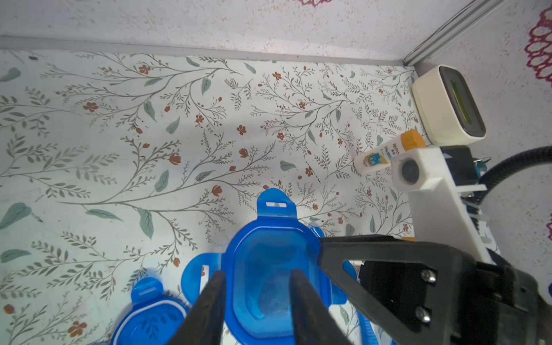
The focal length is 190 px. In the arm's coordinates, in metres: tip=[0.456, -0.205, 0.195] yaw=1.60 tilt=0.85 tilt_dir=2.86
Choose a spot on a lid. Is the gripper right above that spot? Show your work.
Lid: pixel (412, 141)
Where the gripper would land: (241, 267)
Error right in the image ~ 0.272 m
Error up in the image ~ 0.150 m
Image right, in the arm's axes = (cos(yaw), sin(yaw)) = (cos(1.60), sin(1.60)) = (-0.029, 1.000)
Image up, in the arm's axes = (-sin(yaw), cos(yaw)) = (-1.000, -0.029)
Move = error right * image right + error up * image up = 0.272 * (-0.029, 1.000) + 0.150 * (-1.000, -0.029) = (-0.158, 0.268) m
Goal = tip + move = (0.456, -0.205) + (-0.158, 0.268) = (0.298, 0.063) m
Length of the move = sqrt((-0.158)**2 + 0.268**2) = 0.311 m
Lined up (within 0.02 m)? 0.311 >= 0.02, so no
